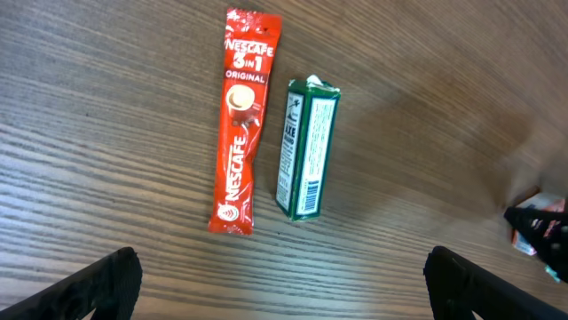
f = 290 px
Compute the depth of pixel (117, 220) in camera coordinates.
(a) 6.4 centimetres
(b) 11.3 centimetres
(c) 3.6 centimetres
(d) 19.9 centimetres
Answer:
(d)
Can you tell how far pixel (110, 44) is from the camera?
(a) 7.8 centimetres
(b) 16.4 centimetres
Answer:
(b)
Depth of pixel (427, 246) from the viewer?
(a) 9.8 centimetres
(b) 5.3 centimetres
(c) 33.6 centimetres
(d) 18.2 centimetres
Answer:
(c)
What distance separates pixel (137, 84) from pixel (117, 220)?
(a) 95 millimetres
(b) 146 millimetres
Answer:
(a)
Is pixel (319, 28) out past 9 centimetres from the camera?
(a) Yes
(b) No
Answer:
(a)
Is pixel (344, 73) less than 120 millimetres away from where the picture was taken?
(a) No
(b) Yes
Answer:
(a)
